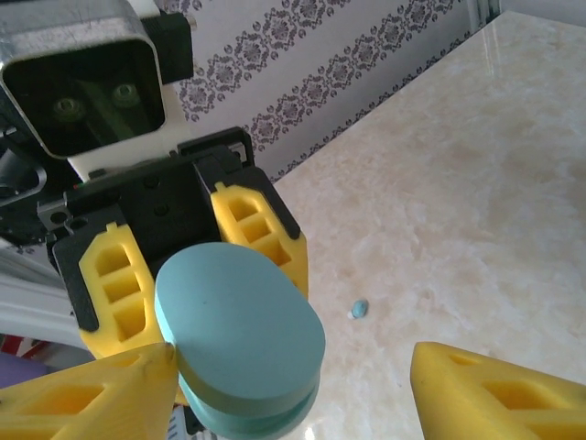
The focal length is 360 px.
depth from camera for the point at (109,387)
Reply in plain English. The point at (109,387) lies at roughly 6.8 centimetres from the camera.
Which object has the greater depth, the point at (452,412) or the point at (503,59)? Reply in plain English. Checking the point at (452,412) against the point at (503,59), the farther from the camera turns out to be the point at (503,59).
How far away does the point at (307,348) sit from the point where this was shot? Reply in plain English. From the viewpoint of this photo, the point at (307,348) is 9.6 centimetres away.
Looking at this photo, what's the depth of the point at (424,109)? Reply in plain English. Looking through the camera, the point at (424,109) is about 62.1 centimetres away.
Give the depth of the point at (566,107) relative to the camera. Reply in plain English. The scene depth at the point at (566,107) is 48.5 centimetres.
